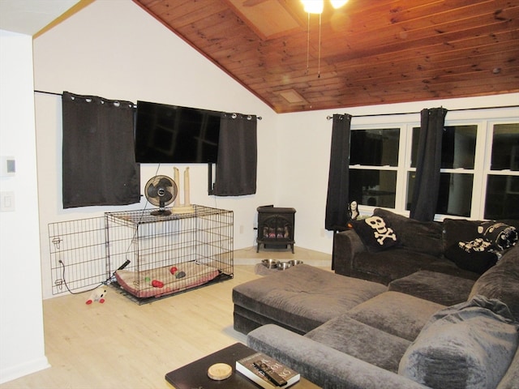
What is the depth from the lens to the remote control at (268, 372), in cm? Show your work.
Edges: (254, 361), (284, 385)
Physical size across the line of sight ≈ 15.2 cm
Size in the image = √((284 - 254)² + (385 - 361)²) = 38 px
Focal length ≈ 370 px
Depth = focal length × physical size / size in the image = 370 × 15.2 / 38 = 148.0 cm
